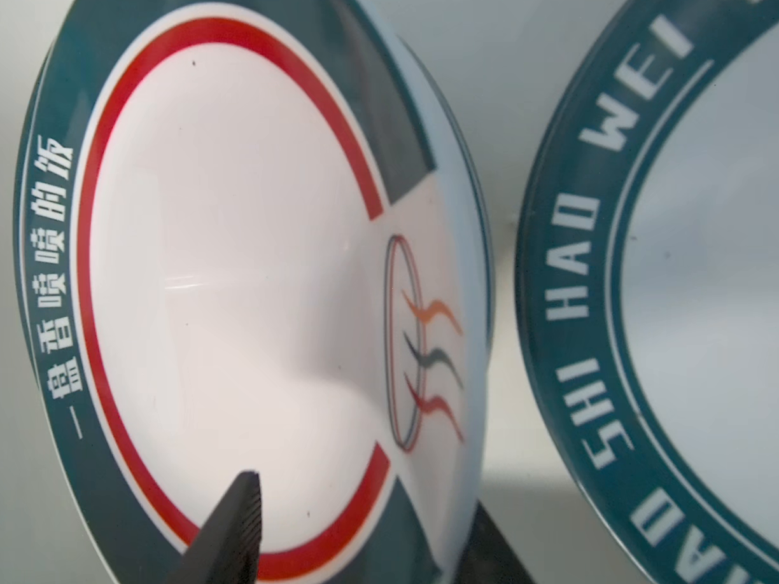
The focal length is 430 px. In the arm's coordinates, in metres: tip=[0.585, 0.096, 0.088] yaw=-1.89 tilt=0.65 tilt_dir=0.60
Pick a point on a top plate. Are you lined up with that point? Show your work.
Top plate: pixel (226, 249)
Going straight down, the gripper lands at: (377, 453)
Error right in the picture ≈ -0.068 m
Error up in the picture ≈ 0.045 m
Picture right, in the arm's axes = (cos(yaw), sin(yaw)) = (cos(-1.89), sin(-1.89)) = (-0.314, -0.949)
Picture up, in the arm's axes = (-sin(yaw), cos(yaw)) = (0.949, -0.314)
Move = error right · picture right + error up · picture up = -0.068 · (-0.314, -0.949) + 0.045 · (0.949, -0.314) = (0.064, 0.050) m
New position = tip + move = (0.585, 0.096) + (0.064, 0.050) = (0.649, 0.146) m
Distance to move = √(0.064² + 0.050²) = 0.081 m
Lined up (within 0.02 m)? 0.081 ≥ 0.02, so no
